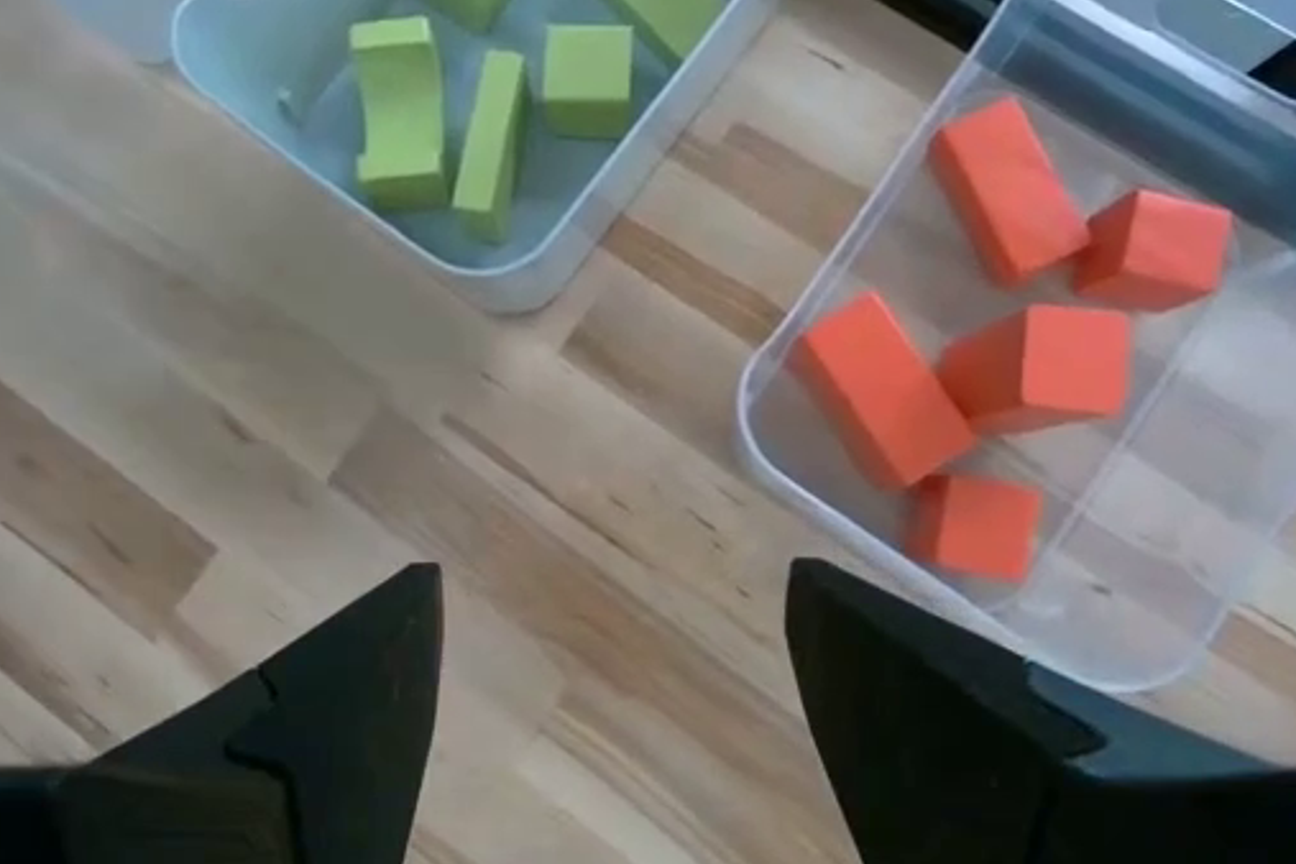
distance from camera to the block located at (857, 364) ... 27.3 cm
distance from camera to the red-orange cube located at (972, 530) ... 27.2 cm
the block located at (857, 364) width across ... 3.5 cm
the block located at (857, 364) major axis length ... 6.1 cm
